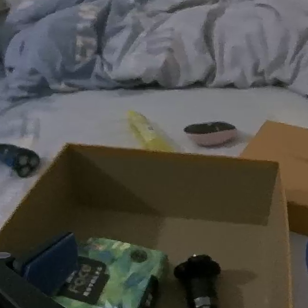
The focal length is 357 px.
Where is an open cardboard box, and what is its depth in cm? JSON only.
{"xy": [283, 212], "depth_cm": 37.8}
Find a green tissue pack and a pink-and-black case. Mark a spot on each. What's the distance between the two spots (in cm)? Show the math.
Green tissue pack: pixel (120, 283), depth ≈ 35.6 cm
Pink-and-black case: pixel (210, 133), depth ≈ 69.6 cm
Difference across the image ≈ 20.8 cm
Depth difference = 69.6 - 35.6 = 34.0 cm
Straight-line distance = sqrt(difference across the image^2 + depth difference^2) = sqrt(20.8^2 + 34.0^2) = 39.9 cm
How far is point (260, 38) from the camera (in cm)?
100.8
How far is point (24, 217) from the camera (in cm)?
37.3
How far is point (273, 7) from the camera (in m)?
1.04
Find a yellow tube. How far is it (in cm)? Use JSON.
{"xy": [148, 129], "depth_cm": 70.5}
